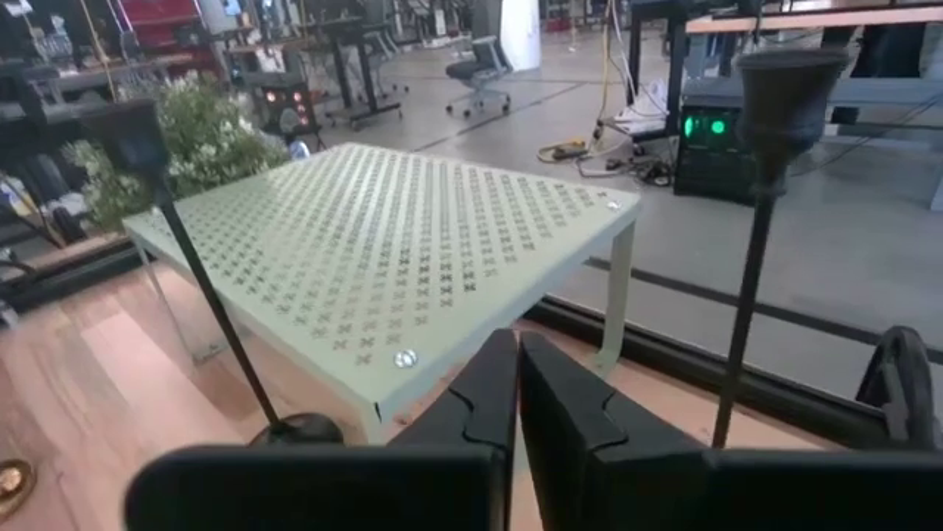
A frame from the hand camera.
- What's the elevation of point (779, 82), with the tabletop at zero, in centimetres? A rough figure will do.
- 9 cm
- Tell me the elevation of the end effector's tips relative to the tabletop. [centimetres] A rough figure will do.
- 5 cm
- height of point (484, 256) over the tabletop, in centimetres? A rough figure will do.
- 0 cm
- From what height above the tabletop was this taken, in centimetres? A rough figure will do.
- 12 cm
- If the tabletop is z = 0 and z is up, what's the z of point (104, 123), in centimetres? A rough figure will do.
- 9 cm
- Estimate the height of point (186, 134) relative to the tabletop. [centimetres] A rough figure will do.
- 3 cm
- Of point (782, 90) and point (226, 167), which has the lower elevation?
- point (226, 167)
